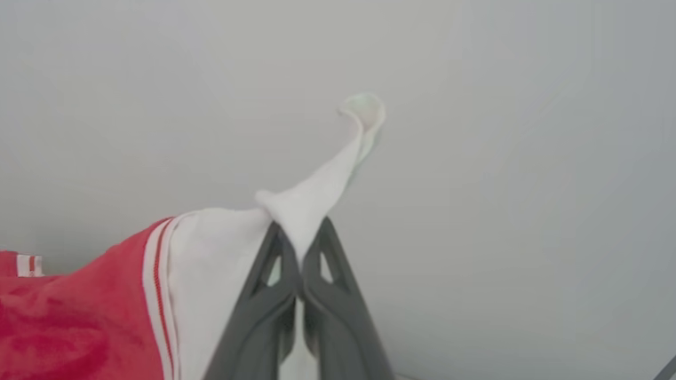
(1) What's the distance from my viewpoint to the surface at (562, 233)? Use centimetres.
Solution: 49.3 cm
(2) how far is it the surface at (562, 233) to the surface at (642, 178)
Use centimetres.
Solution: 9.3 cm
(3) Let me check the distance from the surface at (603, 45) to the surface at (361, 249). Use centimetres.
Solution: 33.3 cm
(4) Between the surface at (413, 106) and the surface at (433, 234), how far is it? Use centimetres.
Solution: 16.6 cm
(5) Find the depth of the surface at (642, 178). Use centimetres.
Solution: 43.7 cm
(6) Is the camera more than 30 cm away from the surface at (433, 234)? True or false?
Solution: True
